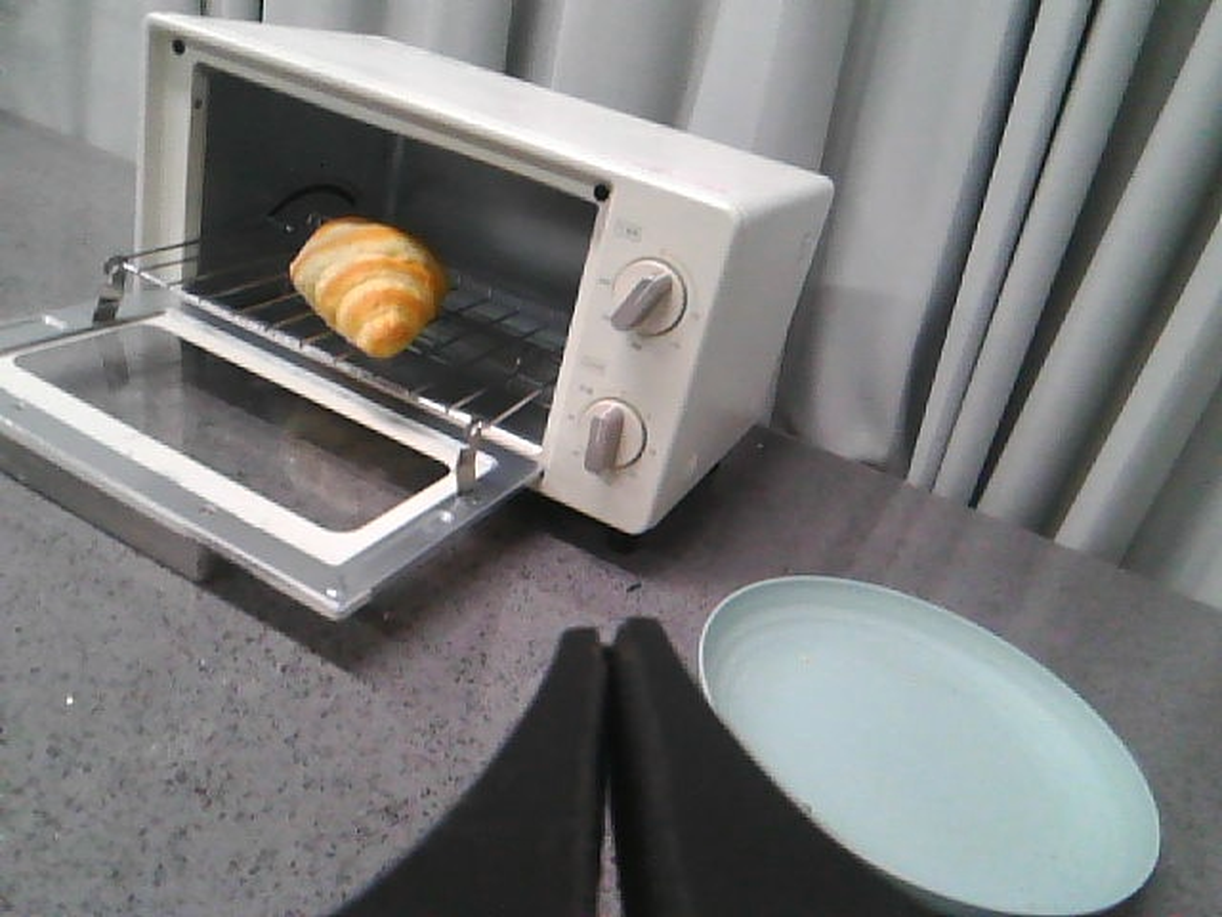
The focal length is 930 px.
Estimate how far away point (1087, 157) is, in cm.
61.3
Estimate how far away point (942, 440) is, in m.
0.696
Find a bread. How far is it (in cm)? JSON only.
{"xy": [373, 281], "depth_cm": 50.3}
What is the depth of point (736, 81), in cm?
68.8
